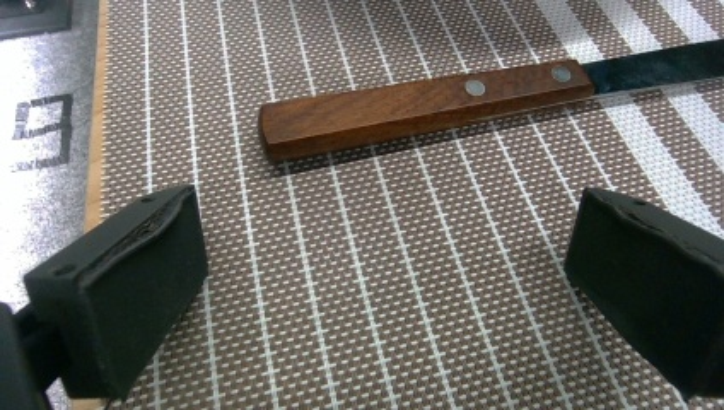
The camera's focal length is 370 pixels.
Is the gap between the camera and the knife near (427, 106) smaller than 4cm?
Answer: No.
Is the gap between the camera and the point at (345, 74) smaller than 30cm?
Answer: Yes.
Is the gap between the camera and the point at (169, 310) smaller than 15cm?
Answer: Yes.
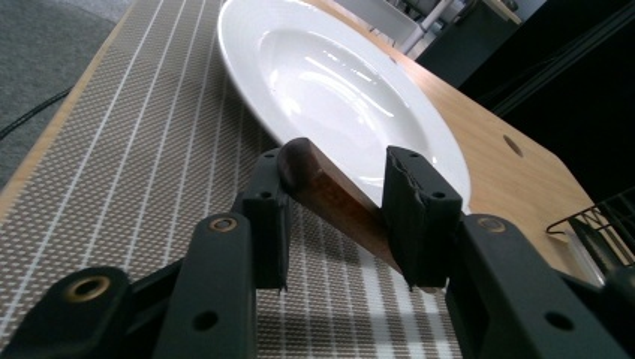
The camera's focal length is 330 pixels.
Is the gap between the camera and the knife near (340, 202) smaller than 4cm?
Answer: No.
Is the gap between the camera and the striped placemat near (135, 150) smaller than 10cm?
Answer: No.
Is the gap between the camera and the white plate near (352, 96) smaller than 70cm?
Answer: Yes.
